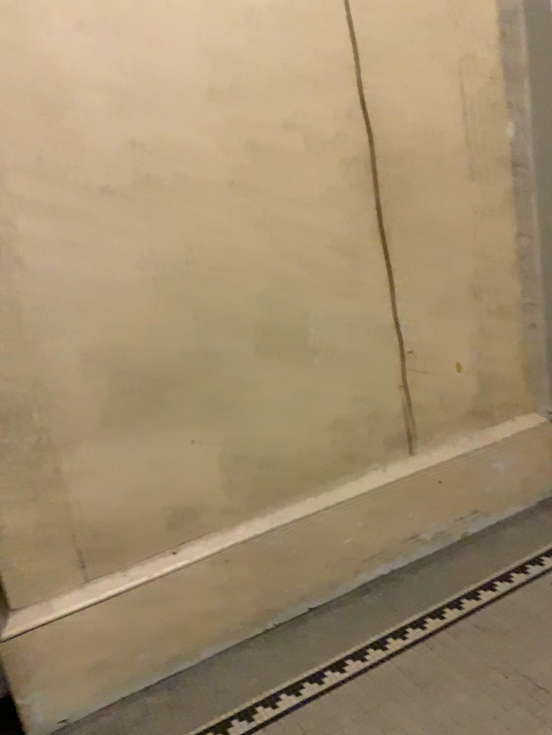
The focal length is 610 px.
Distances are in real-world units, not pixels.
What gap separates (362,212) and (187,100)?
0.72 m

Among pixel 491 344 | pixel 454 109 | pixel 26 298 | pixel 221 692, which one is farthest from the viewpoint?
pixel 491 344

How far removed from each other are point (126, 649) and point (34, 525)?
0.51 m

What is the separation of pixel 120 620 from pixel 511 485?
1.69 metres

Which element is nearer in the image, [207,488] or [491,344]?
[207,488]

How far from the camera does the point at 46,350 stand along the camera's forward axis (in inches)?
69.4

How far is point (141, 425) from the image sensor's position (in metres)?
1.93

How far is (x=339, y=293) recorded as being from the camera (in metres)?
2.19

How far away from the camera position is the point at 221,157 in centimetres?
192

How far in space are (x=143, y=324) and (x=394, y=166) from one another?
1081 mm

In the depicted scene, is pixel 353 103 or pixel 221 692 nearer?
pixel 221 692

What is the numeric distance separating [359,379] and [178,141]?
3.44ft

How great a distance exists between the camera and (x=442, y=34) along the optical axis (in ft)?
7.32

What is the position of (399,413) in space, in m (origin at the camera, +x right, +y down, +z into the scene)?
(0.49, 0.21, 2.40)

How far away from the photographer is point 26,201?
168 cm

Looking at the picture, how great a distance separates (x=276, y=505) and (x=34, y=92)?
4.96 feet

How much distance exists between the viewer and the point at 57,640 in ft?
6.01

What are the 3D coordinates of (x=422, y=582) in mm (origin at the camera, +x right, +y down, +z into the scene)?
(543, 821, 2246)

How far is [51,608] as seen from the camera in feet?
5.98

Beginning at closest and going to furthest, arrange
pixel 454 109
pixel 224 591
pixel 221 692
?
pixel 221 692 → pixel 224 591 → pixel 454 109

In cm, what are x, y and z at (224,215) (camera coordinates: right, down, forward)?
(-16, -46, 196)

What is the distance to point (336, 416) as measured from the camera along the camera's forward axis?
2262 millimetres

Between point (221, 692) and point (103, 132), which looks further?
point (221, 692)
